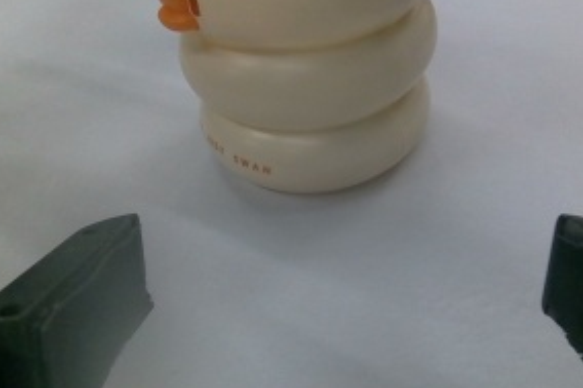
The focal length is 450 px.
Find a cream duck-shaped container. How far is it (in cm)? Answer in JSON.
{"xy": [308, 29], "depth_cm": 13.2}
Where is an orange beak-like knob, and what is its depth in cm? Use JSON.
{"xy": [177, 13], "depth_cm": 13.7}
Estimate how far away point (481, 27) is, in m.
0.271
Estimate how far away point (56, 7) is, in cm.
37.4
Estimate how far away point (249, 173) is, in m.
0.178
